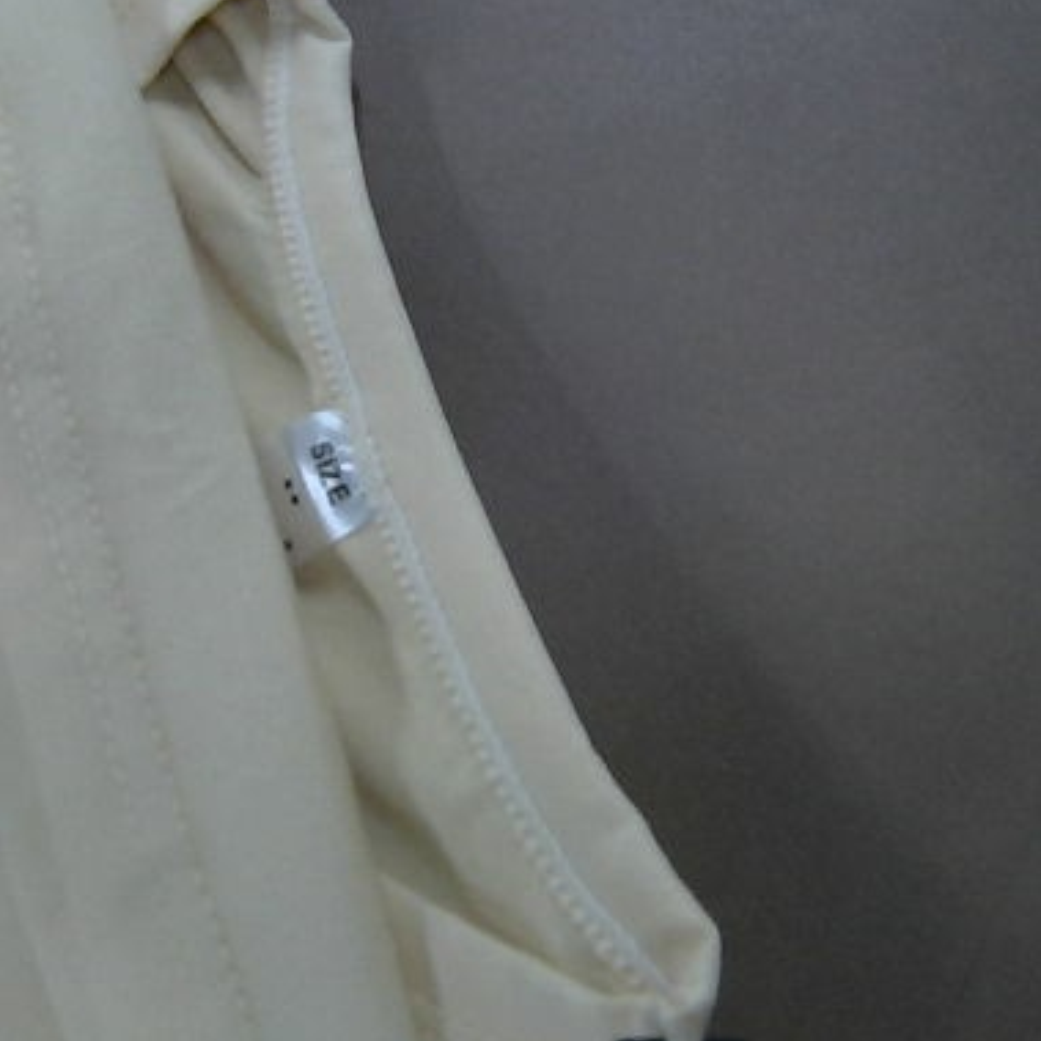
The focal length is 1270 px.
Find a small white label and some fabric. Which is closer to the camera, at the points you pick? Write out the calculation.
Small white label: pixel (309, 468), depth ~ 19.0 cm
Fabric: pixel (89, 797), depth ~ 16.8 cm
Comparison: 16.8 < 19.0
Answer: fabric
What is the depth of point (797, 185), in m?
0.213
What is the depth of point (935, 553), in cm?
19.7
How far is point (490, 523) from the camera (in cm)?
20.4
